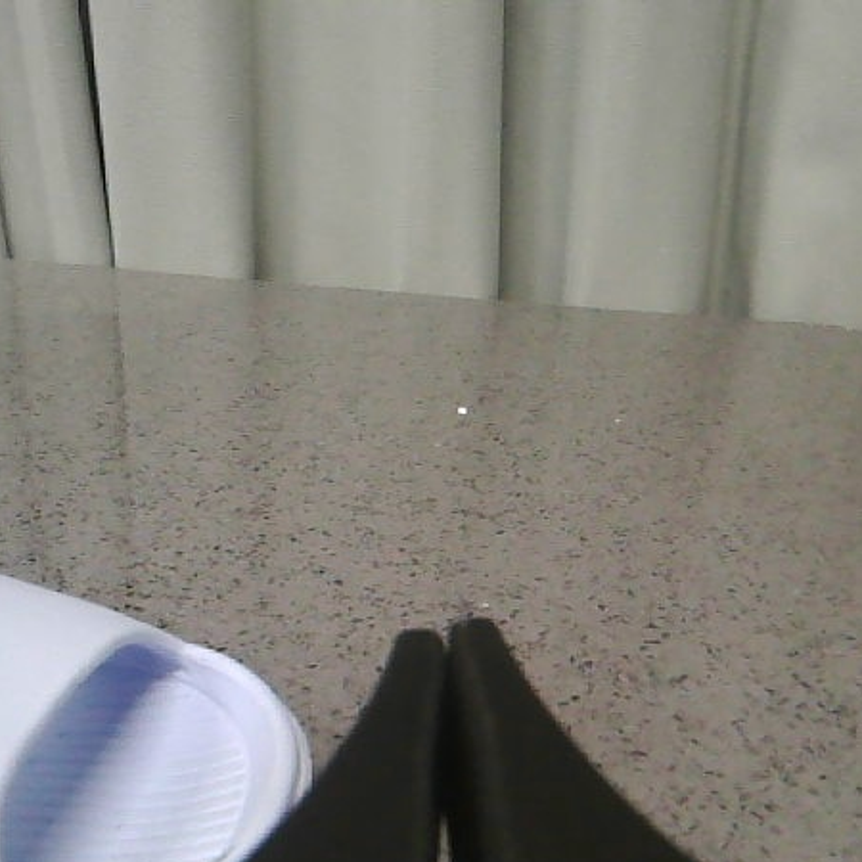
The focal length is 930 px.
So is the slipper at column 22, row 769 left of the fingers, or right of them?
left
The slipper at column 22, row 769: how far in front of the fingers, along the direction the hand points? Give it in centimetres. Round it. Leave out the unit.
4
